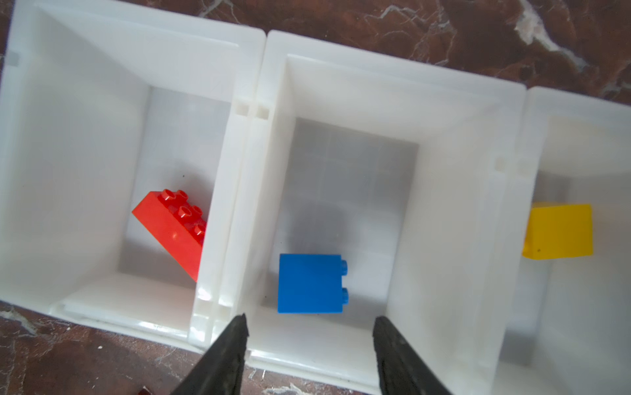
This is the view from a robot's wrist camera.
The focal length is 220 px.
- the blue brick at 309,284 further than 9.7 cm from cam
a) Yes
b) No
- a
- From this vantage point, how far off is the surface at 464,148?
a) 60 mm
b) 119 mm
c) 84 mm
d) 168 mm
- b
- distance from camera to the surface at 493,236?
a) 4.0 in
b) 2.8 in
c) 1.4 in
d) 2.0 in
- a
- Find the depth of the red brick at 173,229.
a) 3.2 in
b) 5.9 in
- b
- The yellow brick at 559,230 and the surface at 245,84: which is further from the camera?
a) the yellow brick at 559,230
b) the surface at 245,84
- a
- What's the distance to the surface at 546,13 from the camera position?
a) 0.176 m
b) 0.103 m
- a
